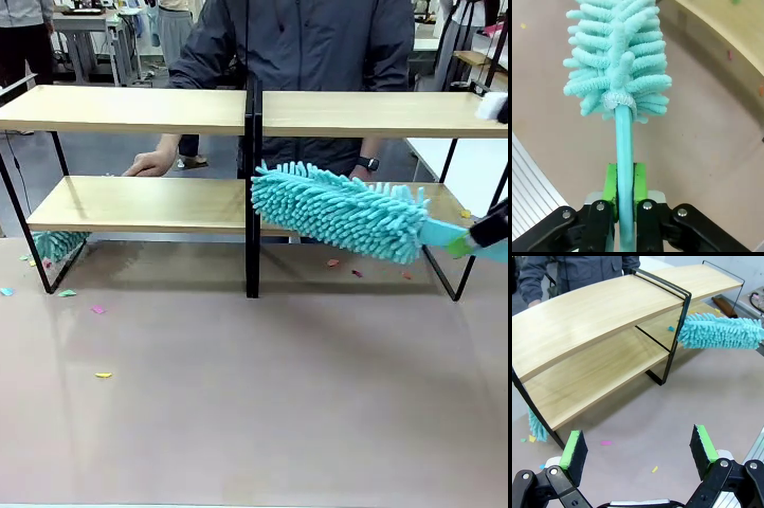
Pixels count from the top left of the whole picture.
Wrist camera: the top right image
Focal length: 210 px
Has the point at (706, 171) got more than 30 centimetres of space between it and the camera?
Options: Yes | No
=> Yes
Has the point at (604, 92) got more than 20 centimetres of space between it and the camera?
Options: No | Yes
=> No
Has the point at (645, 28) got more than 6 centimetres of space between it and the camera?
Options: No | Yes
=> Yes
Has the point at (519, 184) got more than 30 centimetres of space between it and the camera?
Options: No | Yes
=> Yes
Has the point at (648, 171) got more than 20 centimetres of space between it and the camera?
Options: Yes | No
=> Yes
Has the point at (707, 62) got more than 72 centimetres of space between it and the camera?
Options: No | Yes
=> No
